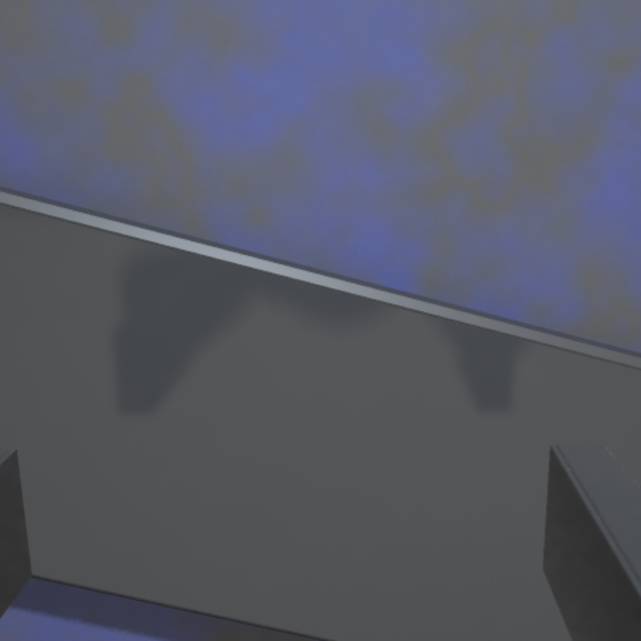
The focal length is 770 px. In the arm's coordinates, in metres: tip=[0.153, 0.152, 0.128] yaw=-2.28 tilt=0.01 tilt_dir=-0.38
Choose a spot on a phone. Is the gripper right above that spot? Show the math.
Phone: pixel (259, 422)
Spot straight below the gripper: (305, 425)
Gap right in the picture ~ -0.008 m
Gap up in the picture ~ 0.000 m
Picture right, in the arm's axes = (cos(yaw), sin(yaw)) = (cos(-2.28), sin(-2.28)) = (-0.651, -0.759)
Picture up, in the arm's axes = (-sin(yaw), cos(yaw)) = (0.759, -0.651)
Move = gap right * picture right + gap up * picture up = -0.008 * (-0.651, -0.759) + 0.000 * (0.759, -0.651) = (0.005, 0.006) m
New position = tip + move = (0.153, 0.152) + (0.005, 0.006) = (0.158, 0.158) m
Length of the move = sqrt(0.005**2 + 0.006**2) = 0.008 m
Lined up (within 0.02 m)? 0.008 < 0.02, so yes
